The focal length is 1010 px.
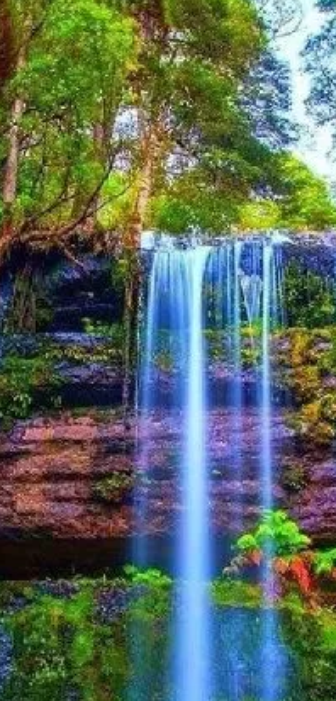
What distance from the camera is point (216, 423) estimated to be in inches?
497

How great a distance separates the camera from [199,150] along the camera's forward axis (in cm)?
2120

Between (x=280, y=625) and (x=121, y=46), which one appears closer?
(x=280, y=625)

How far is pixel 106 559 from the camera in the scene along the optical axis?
40.9ft

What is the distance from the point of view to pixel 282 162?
22.6 m

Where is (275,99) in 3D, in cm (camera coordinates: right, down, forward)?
(239, -555, 2243)

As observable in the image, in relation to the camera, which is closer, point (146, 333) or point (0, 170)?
point (146, 333)

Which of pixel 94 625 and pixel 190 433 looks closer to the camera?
pixel 94 625

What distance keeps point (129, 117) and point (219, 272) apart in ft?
29.1

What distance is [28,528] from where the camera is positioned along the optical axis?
39.7 feet

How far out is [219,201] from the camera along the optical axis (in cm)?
2041

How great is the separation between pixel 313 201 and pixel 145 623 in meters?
14.9

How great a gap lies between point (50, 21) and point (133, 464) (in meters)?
6.26

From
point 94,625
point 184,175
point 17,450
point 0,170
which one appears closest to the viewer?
point 94,625

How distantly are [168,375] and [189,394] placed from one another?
0.35 m

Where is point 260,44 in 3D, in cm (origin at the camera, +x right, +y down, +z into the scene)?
(197, -651, 2167)

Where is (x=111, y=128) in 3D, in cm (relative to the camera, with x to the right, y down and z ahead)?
(-100, -392, 1790)

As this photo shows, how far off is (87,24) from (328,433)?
638 cm

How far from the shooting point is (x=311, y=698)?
9.18 meters

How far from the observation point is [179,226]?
1970 centimetres

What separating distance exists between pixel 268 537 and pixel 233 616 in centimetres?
196

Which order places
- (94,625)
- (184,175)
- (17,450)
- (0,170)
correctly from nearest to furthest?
(94,625), (17,450), (0,170), (184,175)

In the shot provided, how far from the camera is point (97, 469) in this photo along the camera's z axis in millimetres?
12296
